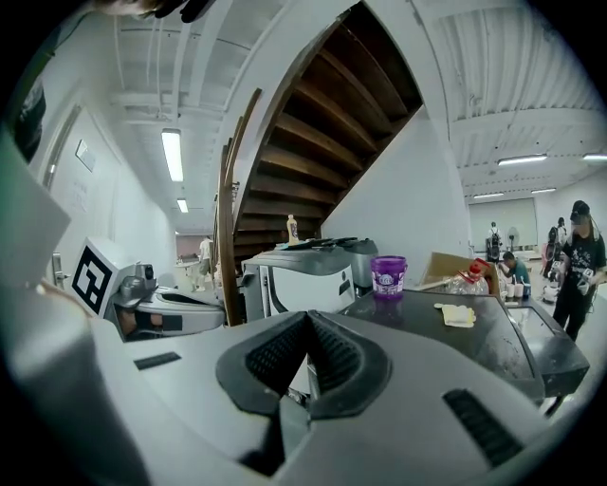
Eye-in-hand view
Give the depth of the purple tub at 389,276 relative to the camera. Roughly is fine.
55 cm

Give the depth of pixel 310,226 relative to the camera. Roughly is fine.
212 cm

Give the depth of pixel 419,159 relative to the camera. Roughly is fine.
114 cm

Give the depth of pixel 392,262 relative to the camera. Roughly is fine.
55 cm

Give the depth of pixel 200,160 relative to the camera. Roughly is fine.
192 cm

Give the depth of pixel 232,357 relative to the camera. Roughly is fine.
5 cm

